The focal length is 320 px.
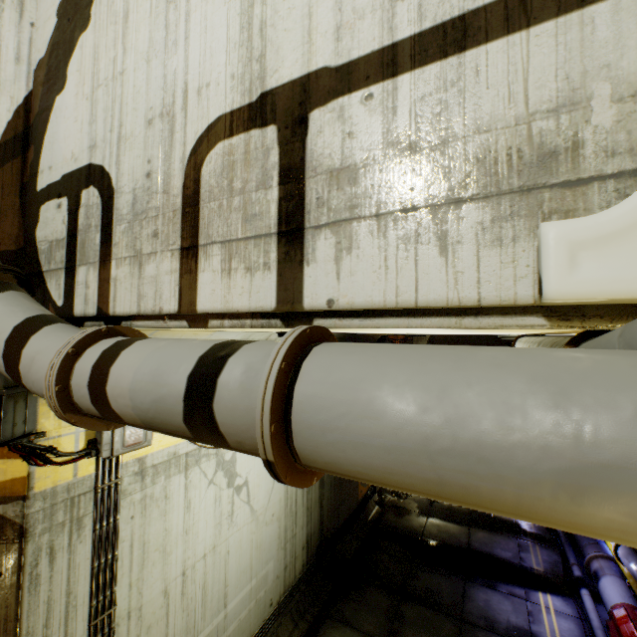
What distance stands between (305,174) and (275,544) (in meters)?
8.12

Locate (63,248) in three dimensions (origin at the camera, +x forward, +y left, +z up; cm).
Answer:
(308, 247, 68)

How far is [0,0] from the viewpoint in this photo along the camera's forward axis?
141 inches

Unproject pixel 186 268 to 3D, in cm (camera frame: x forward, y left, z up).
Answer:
(225, 93, 35)

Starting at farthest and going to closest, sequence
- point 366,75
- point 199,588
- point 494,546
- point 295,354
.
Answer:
point 494,546
point 199,588
point 366,75
point 295,354

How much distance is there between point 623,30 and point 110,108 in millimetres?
3469

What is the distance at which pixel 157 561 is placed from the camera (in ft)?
15.4

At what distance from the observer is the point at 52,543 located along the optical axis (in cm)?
356

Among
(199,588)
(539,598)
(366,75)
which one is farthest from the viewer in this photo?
(539,598)

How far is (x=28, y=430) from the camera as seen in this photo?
3.36 metres

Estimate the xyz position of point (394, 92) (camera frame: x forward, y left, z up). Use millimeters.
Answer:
(1597, -382, 1135)

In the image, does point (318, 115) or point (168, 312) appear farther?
point (168, 312)

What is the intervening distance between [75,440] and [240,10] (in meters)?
4.53

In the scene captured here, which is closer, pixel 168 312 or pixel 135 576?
pixel 168 312

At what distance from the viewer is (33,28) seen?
3615 millimetres

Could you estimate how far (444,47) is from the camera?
4.90 feet

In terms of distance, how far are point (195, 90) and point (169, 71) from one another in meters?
0.39

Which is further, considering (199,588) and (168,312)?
(199,588)

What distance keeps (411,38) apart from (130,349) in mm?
2125

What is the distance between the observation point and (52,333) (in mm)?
2111

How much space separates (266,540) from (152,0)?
8.64 meters

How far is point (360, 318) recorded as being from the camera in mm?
1727

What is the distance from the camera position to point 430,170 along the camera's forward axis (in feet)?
4.91
